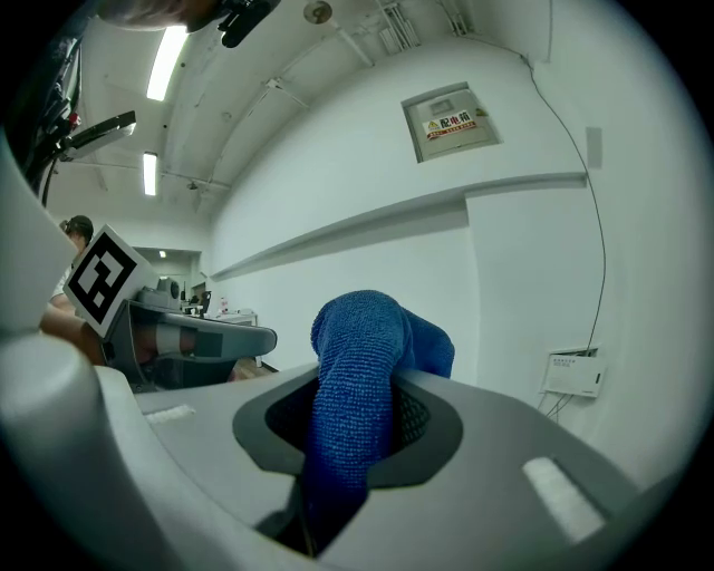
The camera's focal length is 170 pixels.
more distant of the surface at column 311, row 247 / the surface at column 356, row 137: the surface at column 311, row 247
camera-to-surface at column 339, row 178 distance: 110.4 cm
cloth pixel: column 363, row 369
